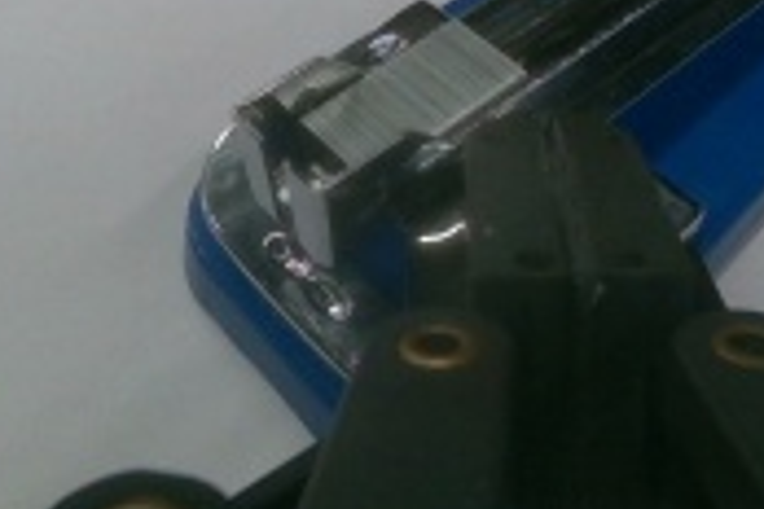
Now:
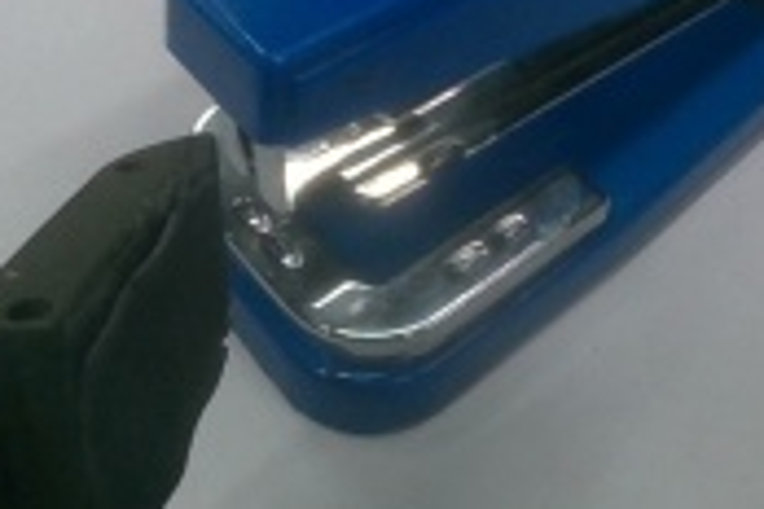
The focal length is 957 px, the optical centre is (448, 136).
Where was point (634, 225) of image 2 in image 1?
[732, 232]
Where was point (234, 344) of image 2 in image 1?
[280, 403]
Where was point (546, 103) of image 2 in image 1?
[627, 98]
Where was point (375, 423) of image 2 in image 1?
hidden
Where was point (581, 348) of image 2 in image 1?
hidden
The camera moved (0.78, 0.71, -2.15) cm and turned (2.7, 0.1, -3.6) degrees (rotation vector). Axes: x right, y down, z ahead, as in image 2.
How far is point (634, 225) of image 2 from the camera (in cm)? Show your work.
Match in image 1: (732, 232)
Lens distortion: small
Without the rotation = (732, 232) rotated by (-2.7, -0.1, 3.6) degrees = (724, 295)
Disparity in x = 724 − 634 = 90 px
Pixels from centre = 724 − 448 = 276 px
Depth = (focal length × move right − pixels from centre × move ahead) / disparity = (957 × 0.78 − 276 × (-2.15)) / 90 = (746.46 − (-593.4)) / 90 = 1339.86 / 90 = 14.9 cm
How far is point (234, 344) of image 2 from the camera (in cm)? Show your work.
Match in image 1: (280, 403)
Lens distortion: small
Without the rotation = (280, 403) rotated by (-2.7, -0.1, 3.6) degrees = (258, 441)
Disparity in y = 441 − 344 = 97 px
Pixels from centre = 441 − 136 = 305 px
Depth = (focal length × move down − pixels from centre × move ahead) / disparity = (957 × 0.71 − 305 × (-2.15)) / 97 = (679.47 − (-655.75)) / 97 = 1335.22 / 97 = 13.8 cm
